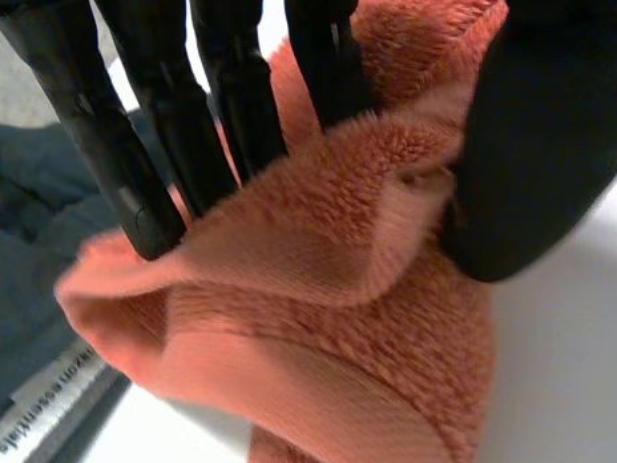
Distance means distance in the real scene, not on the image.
From pixel x=0, y=447 to pixel x=144, y=403 it is 0.05 metres.
Seen from the camera, of pixel x=11, y=238 and pixel x=190, y=410 the further one is pixel x=11, y=238.
By my estimate, pixel x=204, y=422 is 0.17 metres from the camera.
The distance between the lens and pixel x=0, y=447 is 0.19 metres.
Depth comparison of pixel x=533, y=282 and pixel x=144, y=403: the farther is pixel x=144, y=403.
